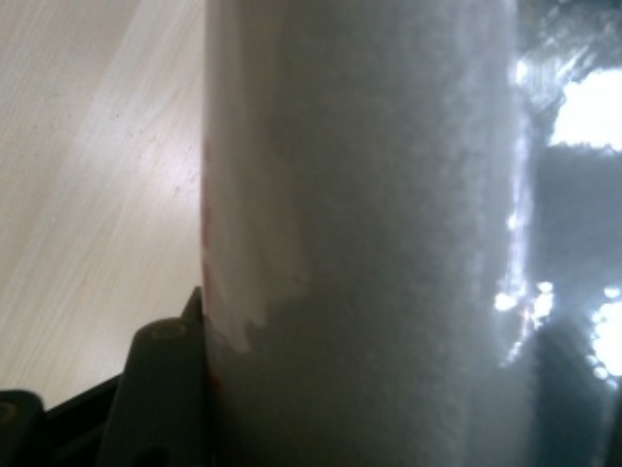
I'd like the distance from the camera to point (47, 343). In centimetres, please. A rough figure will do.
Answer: 27 centimetres from the camera.
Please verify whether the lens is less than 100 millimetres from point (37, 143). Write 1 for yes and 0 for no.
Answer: 0
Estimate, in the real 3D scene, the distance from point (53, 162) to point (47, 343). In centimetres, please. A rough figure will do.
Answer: Somewhere around 13 centimetres.
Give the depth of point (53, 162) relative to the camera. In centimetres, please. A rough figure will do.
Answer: 21 centimetres or so.
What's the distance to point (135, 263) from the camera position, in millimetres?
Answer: Looks like 344 millimetres.
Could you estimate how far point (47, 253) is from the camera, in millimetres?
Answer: Approximately 237 millimetres.
